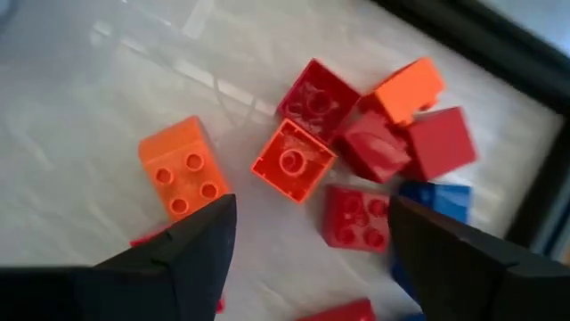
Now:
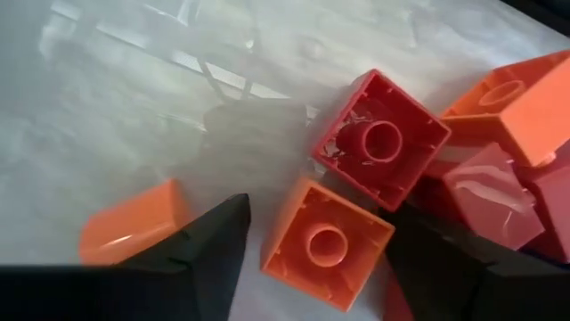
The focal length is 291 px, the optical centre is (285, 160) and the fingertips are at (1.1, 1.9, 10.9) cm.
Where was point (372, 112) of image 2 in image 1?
[315, 86]
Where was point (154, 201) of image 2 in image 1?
[188, 127]
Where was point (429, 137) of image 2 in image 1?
[347, 102]
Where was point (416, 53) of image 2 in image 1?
[351, 54]
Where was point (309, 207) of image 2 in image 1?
[284, 136]
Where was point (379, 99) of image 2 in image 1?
[319, 77]
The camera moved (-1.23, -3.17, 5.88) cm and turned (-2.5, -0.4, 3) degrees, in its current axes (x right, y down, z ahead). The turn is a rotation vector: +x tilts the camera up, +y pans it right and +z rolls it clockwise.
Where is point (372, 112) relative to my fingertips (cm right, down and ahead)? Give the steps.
Match in image 1: (315, 86)
Lens distortion: small
Without the rotation = (315, 86) rotated by (2.5, 0.4, -3) degrees = (313, 71)
Disparity in x = 313 - 372 = -59 px
Pixels from centre = 313 - 285 = 28 px
Depth = (focal length * move right - pixels from centre * move ahead) / disparity = (291 * (-1.23) - 28 * 5.88) / (-59) = (-357.93 - 164.64) / (-59) = -522.57 / (-59) = 8.9 cm
Right of the camera = (x - centre x) * depth / focal length = (372 - 285) * 8.9 / 291 = 2.7 cm
Down from the camera = (y - centre y) * depth / focal length = (112 - 160) * 8.9 / 291 = -1.5 cm
From the fingertips = (right, down, depth) - fingertips = (2.7, -1.5, 8.9) - (1.1, 1.9, 10.9) = (1.6, -3.4, -2.0) cm
Between the fingers? no
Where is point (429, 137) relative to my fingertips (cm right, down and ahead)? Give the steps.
Match in image 1: (347, 102)
Lens distortion: small
Without the rotation = (347, 102) rotated by (2.5, 0.4, -3) degrees = (346, 85)
Disparity in x = 346 - 429 = -83 px
Pixels from centre = 346 - 285 = 61 px
Depth = (focal length * move right - pixels from centre * move ahead) / disparity = (291 * (-1.23) - 61 * 5.88) / (-83) = (-357.93 - 358.68) / (-83) = -716.61 / (-83) = 8.6 cm
Right of the camera = (x - centre x) * depth / focal length = (429 - 285) * 8.6 / 291 = 4.3 cm
Down from the camera = (y - centre y) * depth / focal length = (137 - 160) * 8.6 / 291 = -0.7 cm
From the fingertips = (right, down, depth) - fingertips = (4.3, -0.7, 8.6) - (1.1, 1.9, 10.9) = (3.2, -2.6, -2.3) cm
Between the fingers? no
